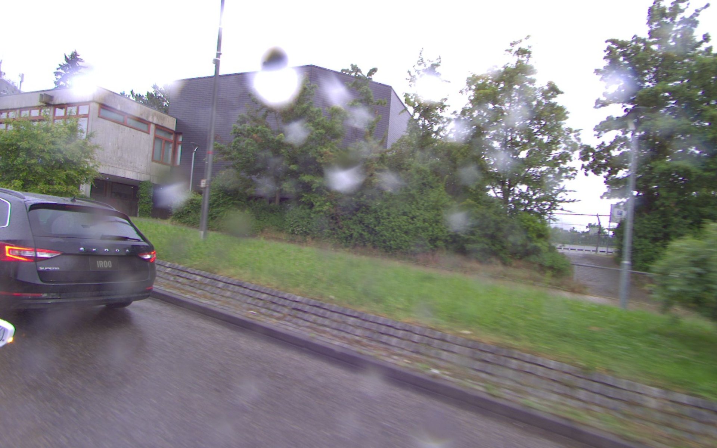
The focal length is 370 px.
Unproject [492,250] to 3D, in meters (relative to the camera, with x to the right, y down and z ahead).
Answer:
(4.98, 0.60, 13.86)

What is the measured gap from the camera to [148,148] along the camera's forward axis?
25.5 meters

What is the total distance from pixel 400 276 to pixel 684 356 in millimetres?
4169

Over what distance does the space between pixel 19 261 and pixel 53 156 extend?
11263 millimetres

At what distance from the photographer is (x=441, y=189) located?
14120 millimetres

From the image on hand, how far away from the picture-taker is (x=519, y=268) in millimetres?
13470

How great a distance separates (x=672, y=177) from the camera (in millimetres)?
12492

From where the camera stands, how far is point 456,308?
17.8 ft

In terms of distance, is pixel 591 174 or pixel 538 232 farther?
pixel 591 174

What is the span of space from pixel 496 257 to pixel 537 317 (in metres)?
8.94

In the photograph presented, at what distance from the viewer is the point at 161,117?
85.8ft

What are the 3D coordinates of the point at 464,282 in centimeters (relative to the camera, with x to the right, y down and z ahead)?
(212, 94, 746)

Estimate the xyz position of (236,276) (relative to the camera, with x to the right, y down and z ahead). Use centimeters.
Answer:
(-223, 74, 661)

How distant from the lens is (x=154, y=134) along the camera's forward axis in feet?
84.5

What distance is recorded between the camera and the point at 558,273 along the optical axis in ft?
42.7

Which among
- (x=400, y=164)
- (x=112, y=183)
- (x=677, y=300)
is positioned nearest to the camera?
(x=677, y=300)

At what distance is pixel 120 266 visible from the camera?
13.6 feet

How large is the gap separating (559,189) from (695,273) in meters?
14.1

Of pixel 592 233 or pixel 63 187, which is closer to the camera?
pixel 63 187

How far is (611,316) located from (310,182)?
39.7 feet

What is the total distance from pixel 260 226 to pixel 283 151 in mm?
3383

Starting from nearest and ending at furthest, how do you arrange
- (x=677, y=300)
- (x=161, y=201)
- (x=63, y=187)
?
(x=677, y=300) < (x=63, y=187) < (x=161, y=201)

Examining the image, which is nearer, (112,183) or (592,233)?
(112,183)
